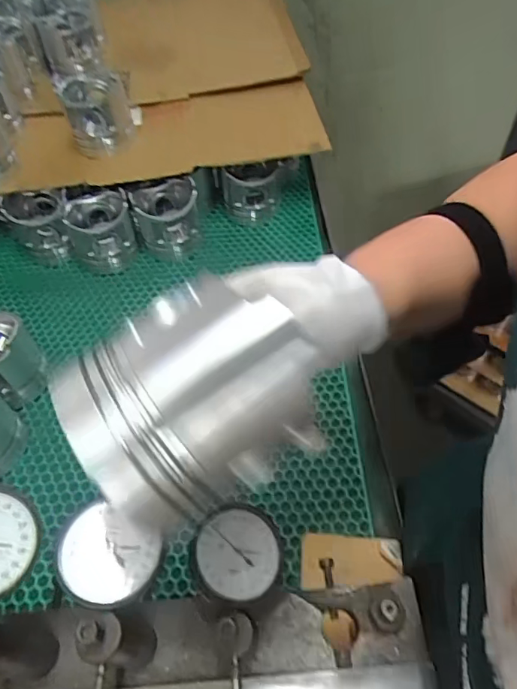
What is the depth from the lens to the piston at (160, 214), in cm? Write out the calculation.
Opposite edges: (172, 178), (172, 260)
Real size parallel to the image plane: about 11.3 cm
Size in pixels = 260 - 178 = 82 px
Focal length: about 480 px
Distance from the camera = focal length * real size / size in pixels = 480 * 11.3 / 82 = 66.1 cm
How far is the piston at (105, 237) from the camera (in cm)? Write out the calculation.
Opposite edges: (89, 196), (111, 274)
Real size parallel to the image plane: about 11.1 cm
Size in pixels = sqrt((111 - 89)^2 + (274 - 196)^2) = 81 px
Distance from the camera = focal length * real size / size in pixels = 480 * 11.1 / 81 = 65.8 cm
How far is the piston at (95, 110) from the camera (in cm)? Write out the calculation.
Opposite edges: (83, 73), (113, 152)
Real size parallel to the image plane: about 11.6 cm
Size in pixels = sqrt((113 - 83)^2 + (152 - 73)^2) = 85 px
Distance from the camera = focal length * real size / size in pixels = 480 * 11.6 / 85 = 65.5 cm
